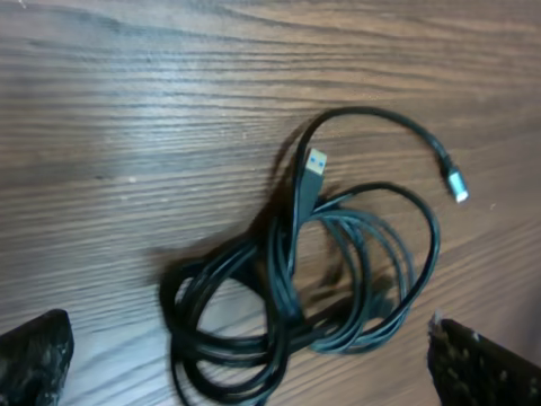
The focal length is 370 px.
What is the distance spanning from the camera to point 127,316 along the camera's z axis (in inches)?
7.71

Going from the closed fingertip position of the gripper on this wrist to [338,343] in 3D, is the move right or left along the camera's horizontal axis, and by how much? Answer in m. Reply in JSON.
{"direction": "right", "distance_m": 0.044}

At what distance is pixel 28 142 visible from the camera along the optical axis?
162 mm

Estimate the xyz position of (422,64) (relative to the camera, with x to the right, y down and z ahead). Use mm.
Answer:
(103, -94, 252)

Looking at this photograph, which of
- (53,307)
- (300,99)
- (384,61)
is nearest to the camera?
(53,307)

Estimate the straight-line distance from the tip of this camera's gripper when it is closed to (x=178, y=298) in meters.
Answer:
0.12

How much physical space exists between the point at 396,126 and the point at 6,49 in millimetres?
224

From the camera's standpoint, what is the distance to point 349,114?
0.767ft

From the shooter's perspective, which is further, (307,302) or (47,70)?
(307,302)

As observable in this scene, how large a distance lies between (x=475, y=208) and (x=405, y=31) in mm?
152

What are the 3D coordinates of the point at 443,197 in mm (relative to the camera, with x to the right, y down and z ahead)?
(132, -4, 284)

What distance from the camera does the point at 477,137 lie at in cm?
28.8

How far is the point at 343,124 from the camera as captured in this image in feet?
0.77

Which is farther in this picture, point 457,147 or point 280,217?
point 457,147

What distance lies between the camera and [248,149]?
20.9 centimetres

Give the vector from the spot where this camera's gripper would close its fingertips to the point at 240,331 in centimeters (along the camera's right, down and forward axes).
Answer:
(-1.4, 4.6, 13.3)

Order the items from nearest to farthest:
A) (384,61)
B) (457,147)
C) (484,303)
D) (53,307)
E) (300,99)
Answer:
1. (53,307)
2. (300,99)
3. (384,61)
4. (457,147)
5. (484,303)

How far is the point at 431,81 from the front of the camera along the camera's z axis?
10.17 inches

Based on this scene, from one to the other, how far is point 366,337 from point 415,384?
0.12 meters

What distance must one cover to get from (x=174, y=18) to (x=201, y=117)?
50 mm

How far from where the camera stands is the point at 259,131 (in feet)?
0.69

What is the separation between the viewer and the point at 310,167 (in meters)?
0.21

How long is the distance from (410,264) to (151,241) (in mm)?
192

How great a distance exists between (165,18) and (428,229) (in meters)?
0.23

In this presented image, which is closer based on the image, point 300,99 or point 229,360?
point 229,360

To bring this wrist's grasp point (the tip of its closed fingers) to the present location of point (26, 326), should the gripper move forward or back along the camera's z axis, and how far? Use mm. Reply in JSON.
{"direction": "back", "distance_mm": 17}

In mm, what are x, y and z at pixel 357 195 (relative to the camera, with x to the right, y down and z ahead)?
(58, -5, 249)
